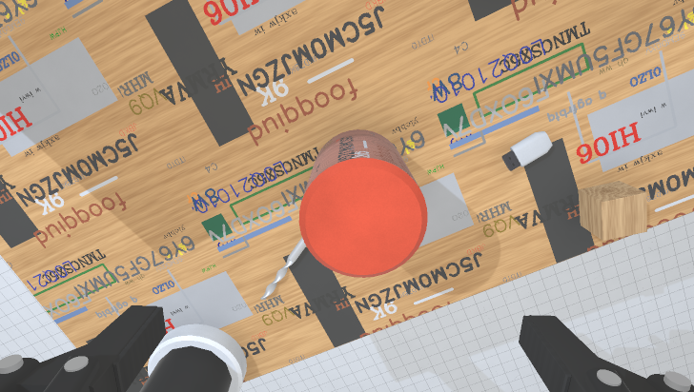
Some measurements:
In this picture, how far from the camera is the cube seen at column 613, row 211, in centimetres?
30.6 centimetres
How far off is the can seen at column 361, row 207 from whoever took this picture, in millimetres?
223 millimetres
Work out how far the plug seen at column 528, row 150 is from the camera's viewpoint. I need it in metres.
0.316 metres
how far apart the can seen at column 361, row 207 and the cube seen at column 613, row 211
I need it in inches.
8.3 inches
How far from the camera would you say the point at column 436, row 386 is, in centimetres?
121.5 centimetres
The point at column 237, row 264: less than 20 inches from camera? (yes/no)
yes
